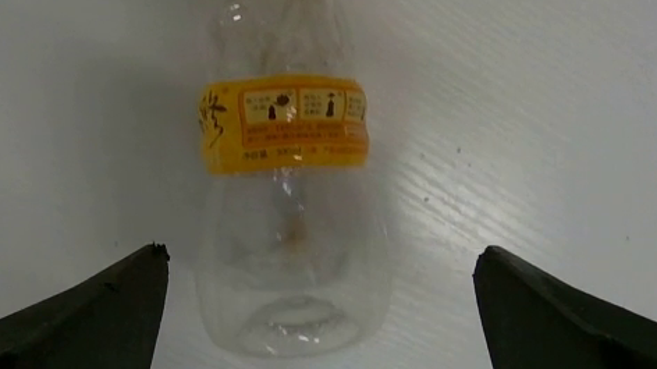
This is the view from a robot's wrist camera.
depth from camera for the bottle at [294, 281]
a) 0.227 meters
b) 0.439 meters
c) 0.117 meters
a
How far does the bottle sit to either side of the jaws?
0.012 meters to the left.
